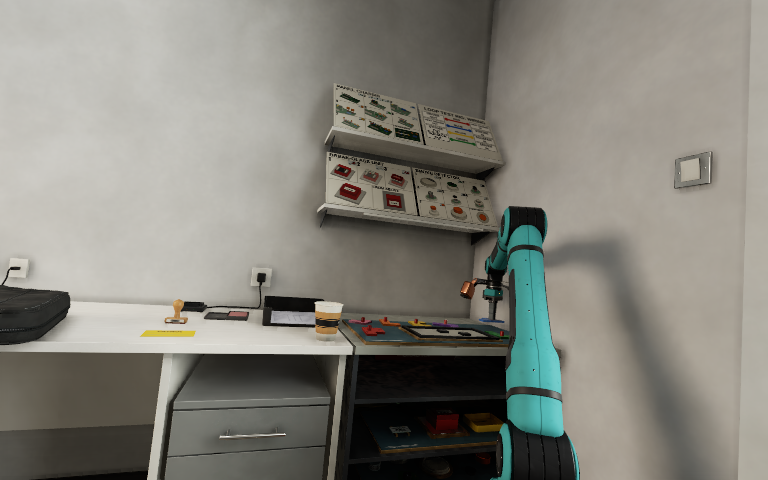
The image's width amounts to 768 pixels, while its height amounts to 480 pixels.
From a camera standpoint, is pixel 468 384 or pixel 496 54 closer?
pixel 468 384

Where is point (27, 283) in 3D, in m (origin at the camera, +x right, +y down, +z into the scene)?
(-1.347, 0.164, 1.322)

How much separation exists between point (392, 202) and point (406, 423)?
89.9cm

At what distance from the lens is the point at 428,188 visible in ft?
5.623

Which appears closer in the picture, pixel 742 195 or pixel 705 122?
pixel 742 195

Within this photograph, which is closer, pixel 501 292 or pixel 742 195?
pixel 742 195

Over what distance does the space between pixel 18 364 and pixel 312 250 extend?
1.125 metres

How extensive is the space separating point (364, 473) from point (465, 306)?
0.962 meters

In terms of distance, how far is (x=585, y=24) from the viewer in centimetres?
136.1

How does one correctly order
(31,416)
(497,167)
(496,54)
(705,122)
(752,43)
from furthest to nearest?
(496,54)
(497,167)
(31,416)
(705,122)
(752,43)

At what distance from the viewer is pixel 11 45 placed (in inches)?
52.34

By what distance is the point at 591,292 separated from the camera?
120.8cm

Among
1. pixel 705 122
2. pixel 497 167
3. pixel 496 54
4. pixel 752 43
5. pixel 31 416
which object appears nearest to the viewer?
pixel 752 43

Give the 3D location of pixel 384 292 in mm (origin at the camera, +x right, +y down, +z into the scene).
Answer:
(3, 264, 1757)

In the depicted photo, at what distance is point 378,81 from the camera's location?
1.782 m

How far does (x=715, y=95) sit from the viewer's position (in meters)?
0.921

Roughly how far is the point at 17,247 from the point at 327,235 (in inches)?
45.92

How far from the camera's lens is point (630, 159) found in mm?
1126

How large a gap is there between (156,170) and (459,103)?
1.515 meters

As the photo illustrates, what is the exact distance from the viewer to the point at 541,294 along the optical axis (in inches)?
33.89

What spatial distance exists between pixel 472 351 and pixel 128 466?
144.3cm

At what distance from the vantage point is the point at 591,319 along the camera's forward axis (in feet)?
3.926

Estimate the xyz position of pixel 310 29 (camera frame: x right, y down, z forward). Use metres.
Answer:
(-0.354, -1.013, 1.683)
